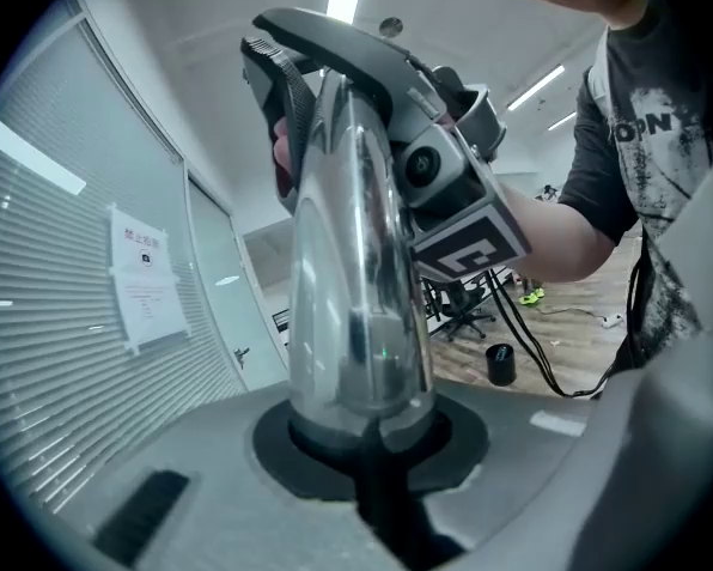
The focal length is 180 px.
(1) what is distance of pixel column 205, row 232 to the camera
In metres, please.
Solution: 0.984 metres
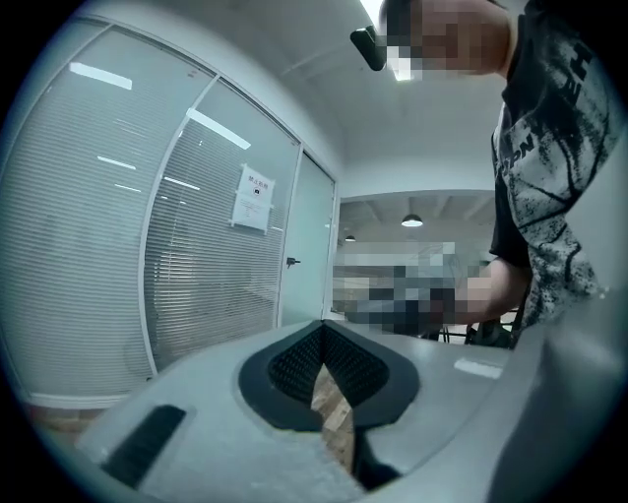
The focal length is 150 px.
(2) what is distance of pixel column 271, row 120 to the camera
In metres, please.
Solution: 1.130 metres
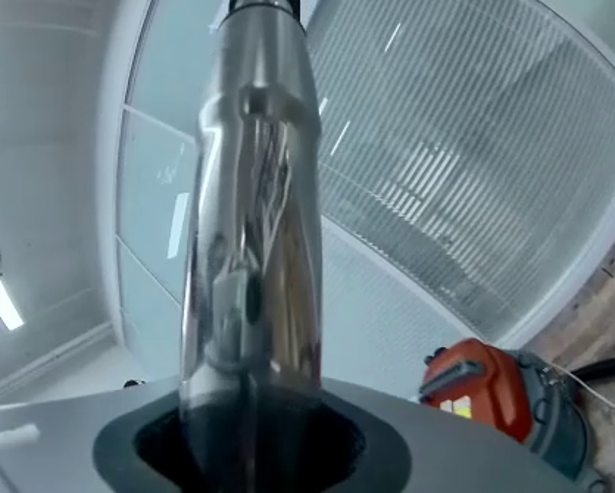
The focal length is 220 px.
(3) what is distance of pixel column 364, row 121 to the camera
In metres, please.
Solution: 0.687 metres
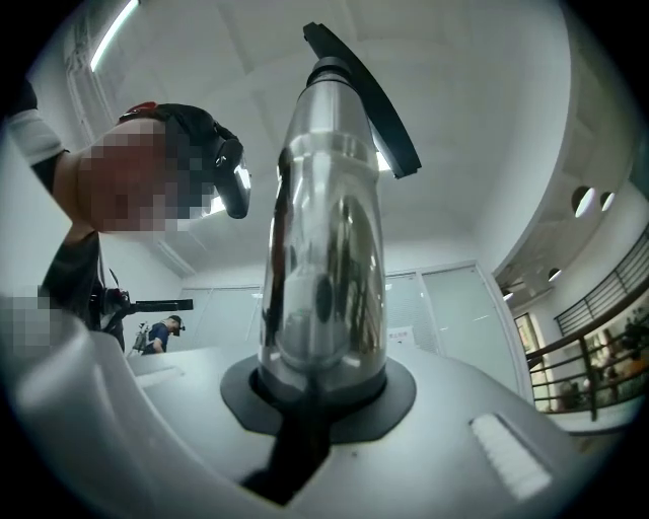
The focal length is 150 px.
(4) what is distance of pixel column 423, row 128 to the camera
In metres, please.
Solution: 1.521 metres
